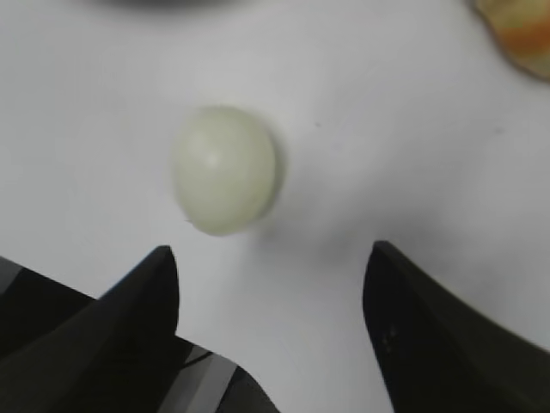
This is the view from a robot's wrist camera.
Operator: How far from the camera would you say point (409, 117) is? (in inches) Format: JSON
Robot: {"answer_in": 7.5}
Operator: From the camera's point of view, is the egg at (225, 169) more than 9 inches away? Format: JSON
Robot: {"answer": false}
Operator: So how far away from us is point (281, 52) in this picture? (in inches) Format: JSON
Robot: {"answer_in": 7.5}
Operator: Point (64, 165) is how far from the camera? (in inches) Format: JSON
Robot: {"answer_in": 8.9}
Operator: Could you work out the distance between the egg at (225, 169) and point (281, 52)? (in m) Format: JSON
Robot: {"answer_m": 0.064}
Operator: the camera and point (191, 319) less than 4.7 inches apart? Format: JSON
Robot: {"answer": false}
